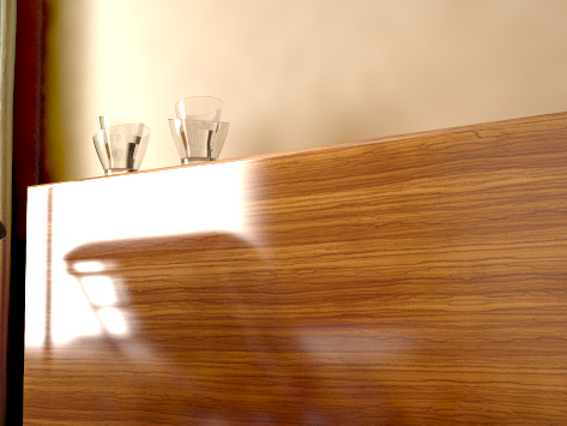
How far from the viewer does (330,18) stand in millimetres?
2782

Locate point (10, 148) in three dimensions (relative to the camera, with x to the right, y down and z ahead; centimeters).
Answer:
(-84, -20, 318)

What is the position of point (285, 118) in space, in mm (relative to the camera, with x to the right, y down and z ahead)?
(5, -253, 2837)

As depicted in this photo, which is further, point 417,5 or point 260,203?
point 417,5

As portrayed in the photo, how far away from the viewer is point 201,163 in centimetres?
241

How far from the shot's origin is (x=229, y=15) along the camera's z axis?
2.98 metres

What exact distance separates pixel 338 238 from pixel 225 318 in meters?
0.34

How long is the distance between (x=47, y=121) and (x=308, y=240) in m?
1.47

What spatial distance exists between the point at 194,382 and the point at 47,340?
1.65ft

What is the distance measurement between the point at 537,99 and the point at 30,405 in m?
1.45

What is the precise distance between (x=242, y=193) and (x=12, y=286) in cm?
130

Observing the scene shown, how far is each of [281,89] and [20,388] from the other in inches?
51.1

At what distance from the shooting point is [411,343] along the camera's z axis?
207cm

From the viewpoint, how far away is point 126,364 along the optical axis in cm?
250

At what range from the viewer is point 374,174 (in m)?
2.15

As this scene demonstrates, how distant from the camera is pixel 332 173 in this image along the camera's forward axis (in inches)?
86.8

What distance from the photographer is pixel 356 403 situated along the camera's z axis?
2.13m

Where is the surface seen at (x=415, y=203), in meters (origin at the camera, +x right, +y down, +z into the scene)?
(0.25, -0.02, 2.09)

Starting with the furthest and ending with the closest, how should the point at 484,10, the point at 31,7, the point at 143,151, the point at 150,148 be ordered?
the point at 31,7, the point at 150,148, the point at 143,151, the point at 484,10

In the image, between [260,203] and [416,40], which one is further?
[416,40]

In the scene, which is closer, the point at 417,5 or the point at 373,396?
the point at 373,396

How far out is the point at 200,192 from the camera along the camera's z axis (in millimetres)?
2408

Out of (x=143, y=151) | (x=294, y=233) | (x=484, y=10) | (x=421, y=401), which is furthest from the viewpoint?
(x=143, y=151)
